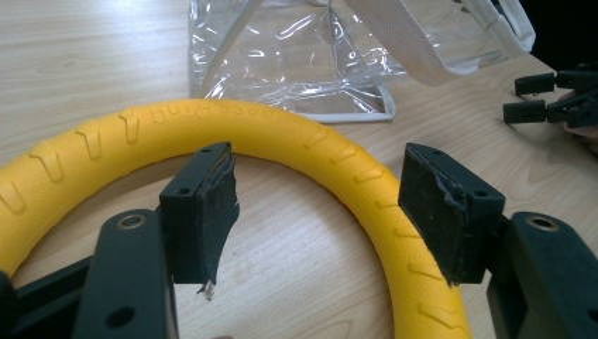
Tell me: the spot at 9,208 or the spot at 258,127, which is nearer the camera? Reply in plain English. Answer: Looks like the spot at 9,208.
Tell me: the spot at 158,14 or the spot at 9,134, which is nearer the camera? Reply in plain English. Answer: Looks like the spot at 9,134.
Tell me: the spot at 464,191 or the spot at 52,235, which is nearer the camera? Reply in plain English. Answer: Looks like the spot at 464,191.
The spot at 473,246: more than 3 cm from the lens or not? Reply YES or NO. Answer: YES
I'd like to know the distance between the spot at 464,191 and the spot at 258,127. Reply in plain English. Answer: That's roughly 17.2 cm.
